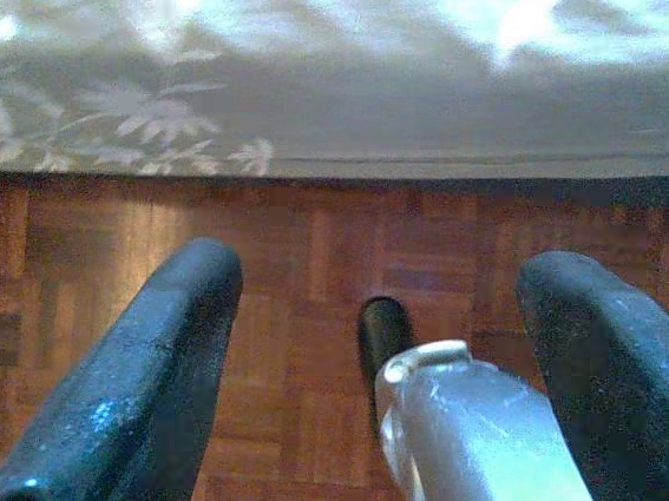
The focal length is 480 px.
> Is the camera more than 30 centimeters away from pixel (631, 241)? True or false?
true
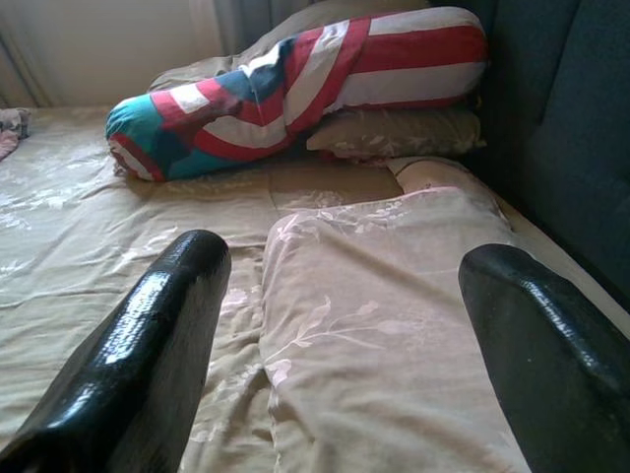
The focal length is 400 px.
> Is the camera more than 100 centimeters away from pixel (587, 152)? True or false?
false
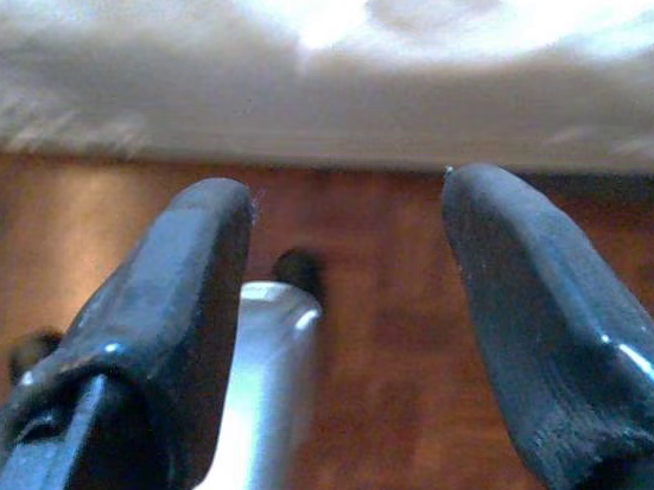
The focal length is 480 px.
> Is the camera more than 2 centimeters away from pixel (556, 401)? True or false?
true
